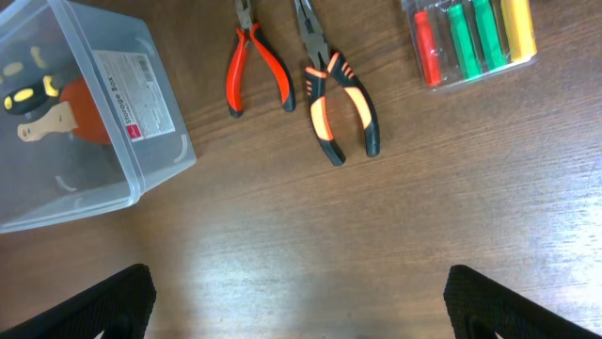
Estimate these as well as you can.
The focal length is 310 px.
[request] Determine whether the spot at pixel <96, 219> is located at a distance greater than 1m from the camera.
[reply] No
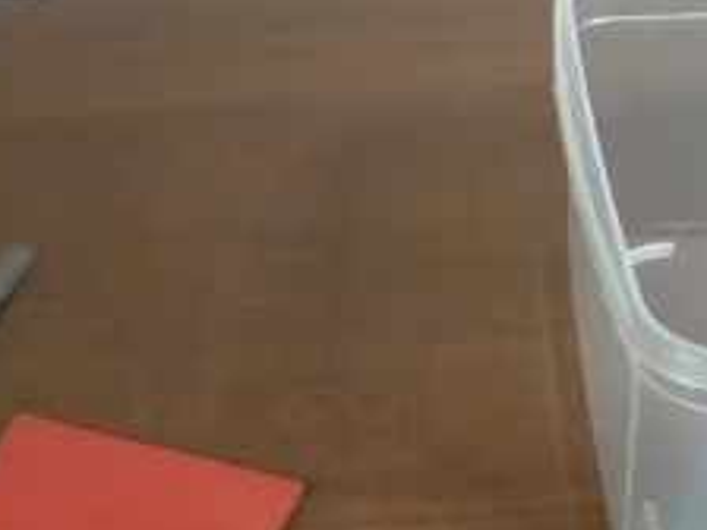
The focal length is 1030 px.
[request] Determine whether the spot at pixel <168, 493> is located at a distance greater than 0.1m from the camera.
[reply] Yes
